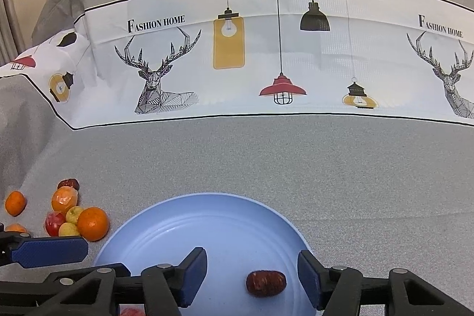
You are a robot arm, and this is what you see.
How much length does the dark red date seen at (x=265, y=283) have in millimeters? Spell it out.
Answer: Thirty-three millimetres
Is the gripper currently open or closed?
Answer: The gripper is open.
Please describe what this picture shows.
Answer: A black gripper is positioned over a light blue plate holding a small dark reddish-brown item, with a cluster of fruit-like objects to the left and a white printed cloth featuring deer and lamps in the background.
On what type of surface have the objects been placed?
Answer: The objects rest on a surface covered with grey, fabric-like material.
